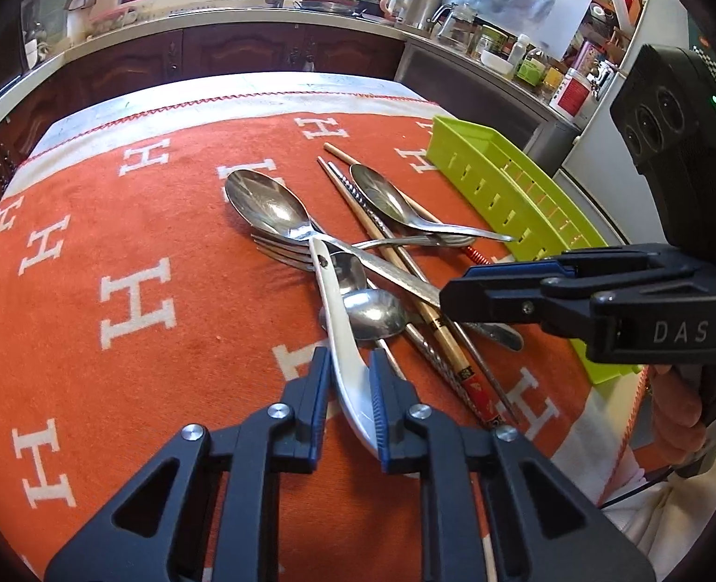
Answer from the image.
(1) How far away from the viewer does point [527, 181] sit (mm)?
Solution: I'd estimate 276 mm.
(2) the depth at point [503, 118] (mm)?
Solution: I'd estimate 604 mm.
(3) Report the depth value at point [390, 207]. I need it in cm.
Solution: Somewhere near 19.0 cm.
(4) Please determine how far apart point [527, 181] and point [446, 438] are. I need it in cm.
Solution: approx 31.9 cm
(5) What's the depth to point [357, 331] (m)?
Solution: About 0.136 m.
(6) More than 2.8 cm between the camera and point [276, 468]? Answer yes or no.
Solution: yes
